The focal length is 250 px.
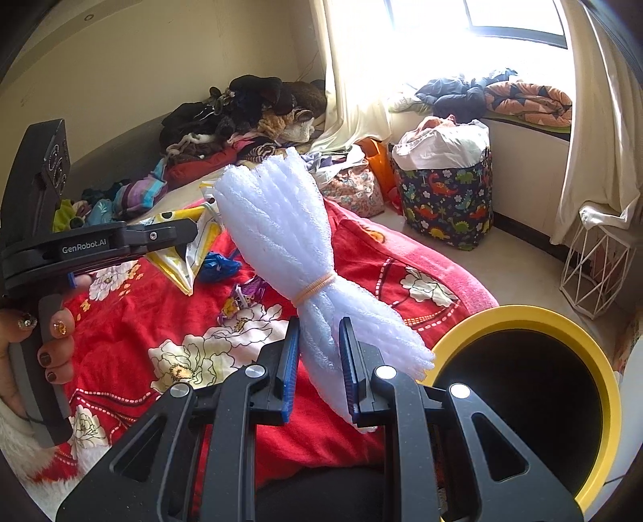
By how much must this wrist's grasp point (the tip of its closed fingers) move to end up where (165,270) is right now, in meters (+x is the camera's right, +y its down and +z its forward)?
(-0.107, -0.032, 0.017)

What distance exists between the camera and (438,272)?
0.323 meters

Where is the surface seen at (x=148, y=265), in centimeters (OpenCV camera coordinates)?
(-39.4, 0.4, 46.8)

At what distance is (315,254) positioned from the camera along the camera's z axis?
112mm

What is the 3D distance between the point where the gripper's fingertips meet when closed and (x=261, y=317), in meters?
0.181

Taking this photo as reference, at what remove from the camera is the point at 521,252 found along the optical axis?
39.29 inches

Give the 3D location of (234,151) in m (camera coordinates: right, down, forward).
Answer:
(-0.617, -0.806, 1.569)

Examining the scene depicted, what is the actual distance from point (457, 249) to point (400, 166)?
51.5 centimetres

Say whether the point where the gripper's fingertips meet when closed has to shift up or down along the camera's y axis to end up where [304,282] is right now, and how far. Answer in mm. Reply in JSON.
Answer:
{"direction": "up", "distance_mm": 28}

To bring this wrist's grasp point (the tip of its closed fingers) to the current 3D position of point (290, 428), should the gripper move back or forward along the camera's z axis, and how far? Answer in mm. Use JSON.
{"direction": "forward", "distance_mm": 55}

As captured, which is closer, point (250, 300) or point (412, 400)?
point (412, 400)

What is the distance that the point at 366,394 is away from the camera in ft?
0.233

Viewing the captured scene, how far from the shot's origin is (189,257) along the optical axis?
16.4 cm

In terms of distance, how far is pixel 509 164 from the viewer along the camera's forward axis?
3.104ft

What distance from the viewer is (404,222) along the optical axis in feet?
4.692

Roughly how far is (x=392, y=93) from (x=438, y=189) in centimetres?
102.3

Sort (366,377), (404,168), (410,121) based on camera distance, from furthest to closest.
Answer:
(410,121)
(404,168)
(366,377)

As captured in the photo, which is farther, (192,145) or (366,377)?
(192,145)

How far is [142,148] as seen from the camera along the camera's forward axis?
1.539m

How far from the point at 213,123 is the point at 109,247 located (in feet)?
5.975

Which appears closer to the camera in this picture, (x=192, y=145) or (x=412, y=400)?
(x=412, y=400)

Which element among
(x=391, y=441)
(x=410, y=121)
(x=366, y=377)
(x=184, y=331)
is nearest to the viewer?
(x=391, y=441)

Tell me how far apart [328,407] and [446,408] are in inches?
6.80

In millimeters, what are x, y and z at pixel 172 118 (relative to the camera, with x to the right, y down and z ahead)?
(-1125, -1110, 1388)

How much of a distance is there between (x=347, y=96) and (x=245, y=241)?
1.762 m

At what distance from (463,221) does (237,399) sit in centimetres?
121.3

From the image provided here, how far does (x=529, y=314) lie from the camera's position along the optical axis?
19.9 centimetres
